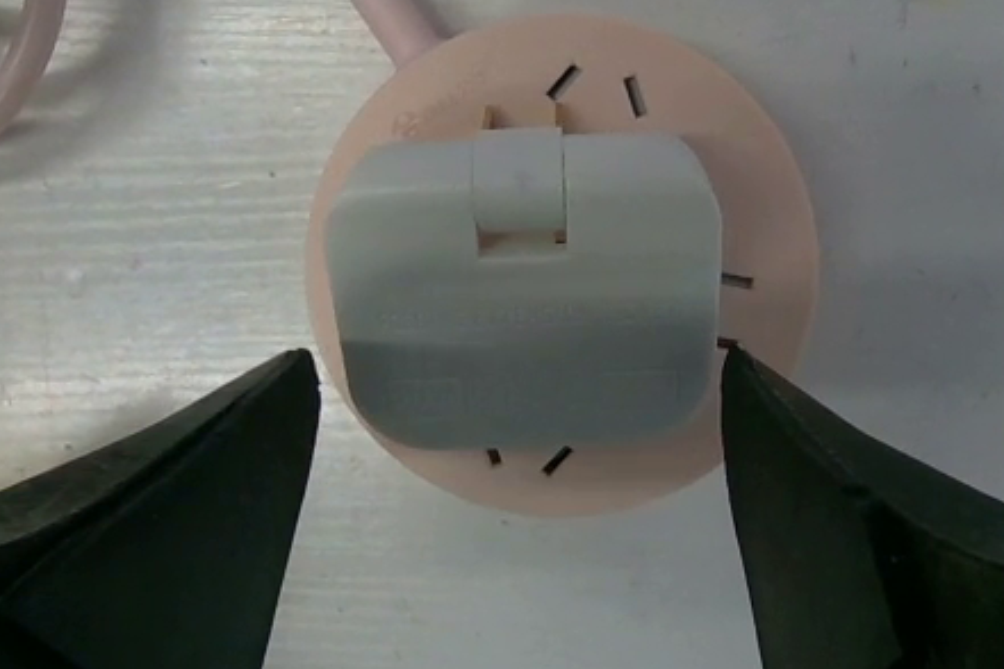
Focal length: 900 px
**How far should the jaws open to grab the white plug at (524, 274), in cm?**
Approximately 6.2 cm

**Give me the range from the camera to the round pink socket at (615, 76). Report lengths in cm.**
Approximately 16.5 cm

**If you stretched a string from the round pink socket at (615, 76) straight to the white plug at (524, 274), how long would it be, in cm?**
Approximately 4.5 cm

